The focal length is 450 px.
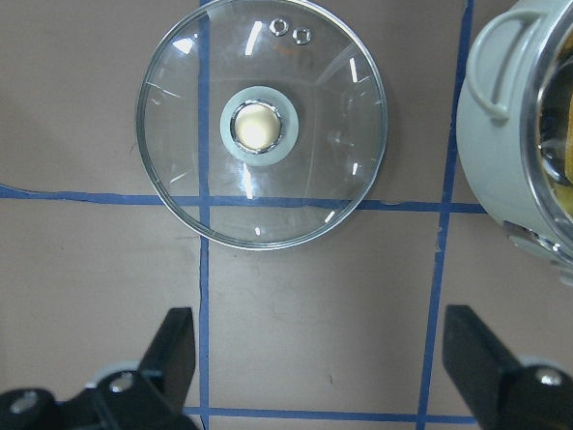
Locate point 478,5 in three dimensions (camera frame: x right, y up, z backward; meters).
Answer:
(0.175, 0.191, -0.410)

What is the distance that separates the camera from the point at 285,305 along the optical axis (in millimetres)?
470

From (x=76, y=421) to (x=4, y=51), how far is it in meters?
0.438

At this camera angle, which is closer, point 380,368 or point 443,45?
point 443,45

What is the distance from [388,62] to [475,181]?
0.136m

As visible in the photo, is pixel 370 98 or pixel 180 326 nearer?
pixel 180 326

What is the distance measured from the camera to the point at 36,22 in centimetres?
41.5

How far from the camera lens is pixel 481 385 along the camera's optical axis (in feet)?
0.387

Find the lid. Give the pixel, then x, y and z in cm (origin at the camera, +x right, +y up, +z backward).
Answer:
(191,135), at (-9.1, 7.6, -43.5)

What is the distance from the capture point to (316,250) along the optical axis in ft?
1.503

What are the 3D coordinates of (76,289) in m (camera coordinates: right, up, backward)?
(-0.217, -0.077, -0.468)

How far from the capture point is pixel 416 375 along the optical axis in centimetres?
48.4

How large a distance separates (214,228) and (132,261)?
91mm

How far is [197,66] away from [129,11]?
78 mm

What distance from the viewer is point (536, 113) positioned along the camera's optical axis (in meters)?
0.296

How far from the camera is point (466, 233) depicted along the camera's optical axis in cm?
45.2

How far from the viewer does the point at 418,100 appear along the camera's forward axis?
0.427 meters

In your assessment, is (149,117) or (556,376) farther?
(149,117)
